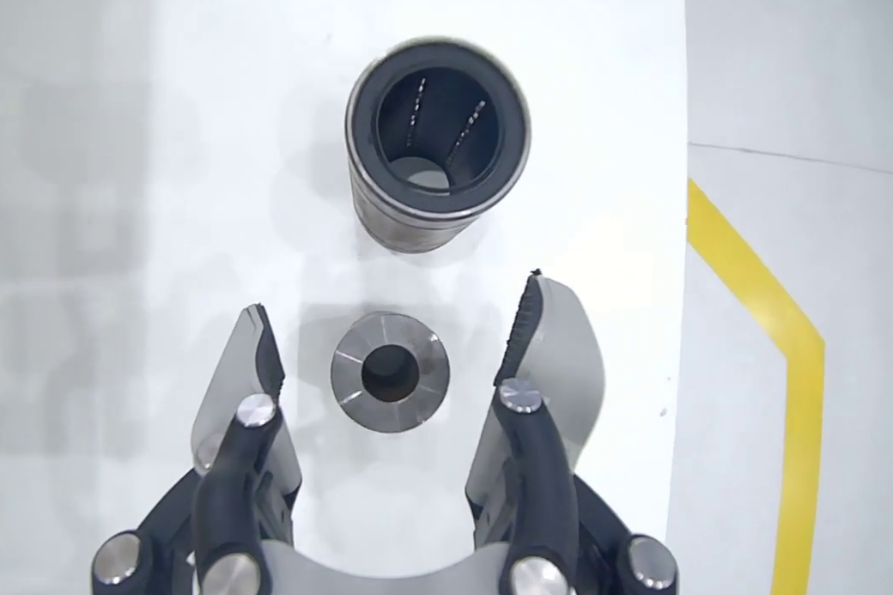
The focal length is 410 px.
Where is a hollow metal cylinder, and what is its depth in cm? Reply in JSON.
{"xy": [438, 127], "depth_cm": 14.6}
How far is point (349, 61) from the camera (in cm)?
18.0
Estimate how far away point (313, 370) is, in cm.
18.0
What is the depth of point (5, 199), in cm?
17.2
